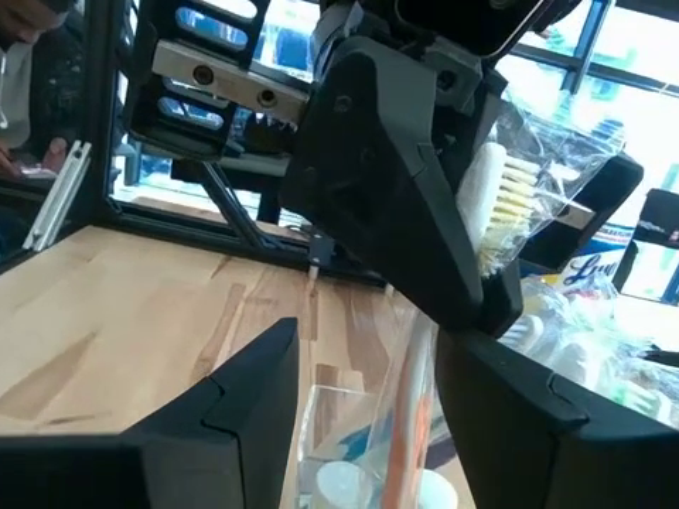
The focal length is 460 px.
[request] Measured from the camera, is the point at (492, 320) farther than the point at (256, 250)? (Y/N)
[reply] N
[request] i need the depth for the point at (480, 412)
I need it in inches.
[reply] 3.2 in
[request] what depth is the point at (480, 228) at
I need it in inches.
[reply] 5.0 in
